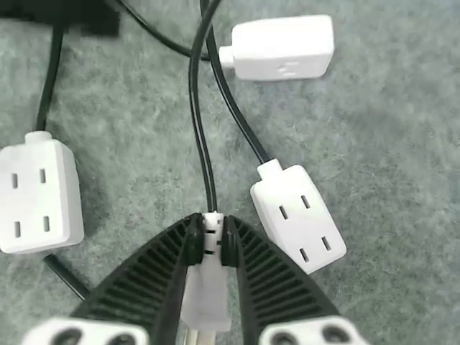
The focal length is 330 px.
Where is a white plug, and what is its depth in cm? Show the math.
Location: (40, 204)
Opposite edges: (42, 131), (42, 250)
Apparent size = 250 - 131 = 119 px
True size ≈ 5.9 cm
Depth = focal length × true size / apparent size = 330 × 5.9 / 119 = 16.4 cm
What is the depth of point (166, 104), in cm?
18.1
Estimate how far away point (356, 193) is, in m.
0.179
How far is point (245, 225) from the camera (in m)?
0.122
